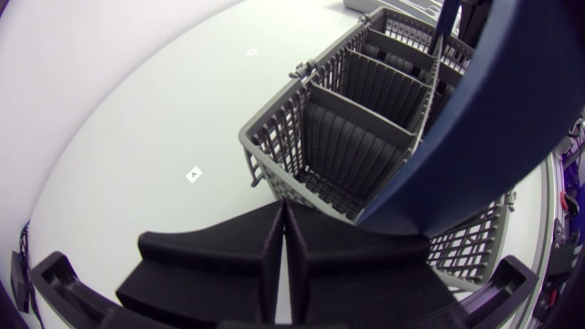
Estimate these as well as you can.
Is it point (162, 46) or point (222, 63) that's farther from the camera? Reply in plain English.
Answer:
Point (162, 46) lies farther out.
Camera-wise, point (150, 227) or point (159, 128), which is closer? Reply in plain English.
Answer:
Point (150, 227) is nearer the lens.
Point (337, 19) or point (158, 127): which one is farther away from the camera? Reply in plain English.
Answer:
point (337, 19)
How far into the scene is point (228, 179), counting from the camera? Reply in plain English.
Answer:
It's roughly 0.215 m from the lens.
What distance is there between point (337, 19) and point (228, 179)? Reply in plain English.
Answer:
Straight line: 0.402 m.
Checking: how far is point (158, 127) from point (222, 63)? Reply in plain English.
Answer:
Roughly 0.154 m in a straight line.
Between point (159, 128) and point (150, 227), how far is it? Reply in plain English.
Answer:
Somewhere around 0.145 m.
